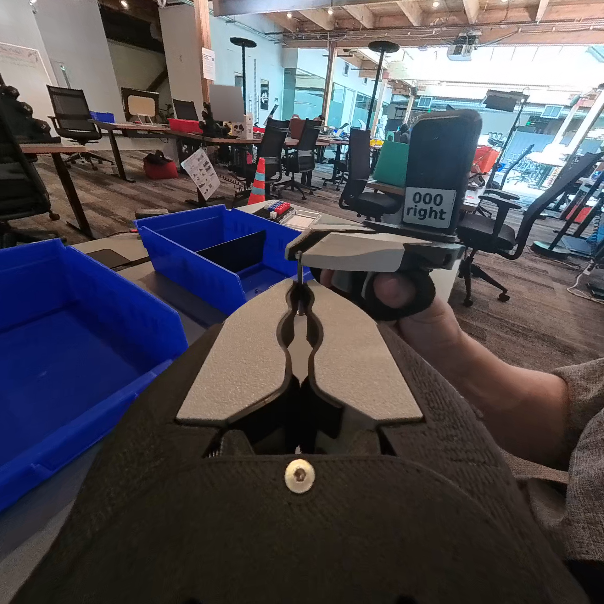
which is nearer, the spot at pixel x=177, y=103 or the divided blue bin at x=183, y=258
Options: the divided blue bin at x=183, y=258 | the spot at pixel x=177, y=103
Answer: the divided blue bin at x=183, y=258
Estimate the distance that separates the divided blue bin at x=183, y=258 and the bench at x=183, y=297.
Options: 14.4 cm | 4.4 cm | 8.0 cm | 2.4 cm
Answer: 8.0 cm
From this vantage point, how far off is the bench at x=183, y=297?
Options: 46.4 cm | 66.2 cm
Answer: 46.4 cm
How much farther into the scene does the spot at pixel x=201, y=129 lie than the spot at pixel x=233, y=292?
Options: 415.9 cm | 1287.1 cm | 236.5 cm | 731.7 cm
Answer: 236.5 cm
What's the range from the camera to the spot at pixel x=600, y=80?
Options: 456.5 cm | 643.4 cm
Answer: 456.5 cm
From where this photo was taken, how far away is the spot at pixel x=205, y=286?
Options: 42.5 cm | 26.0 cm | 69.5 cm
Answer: 42.5 cm
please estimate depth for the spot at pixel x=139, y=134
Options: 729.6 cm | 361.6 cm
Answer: 361.6 cm
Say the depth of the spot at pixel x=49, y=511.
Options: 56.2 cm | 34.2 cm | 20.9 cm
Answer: 20.9 cm
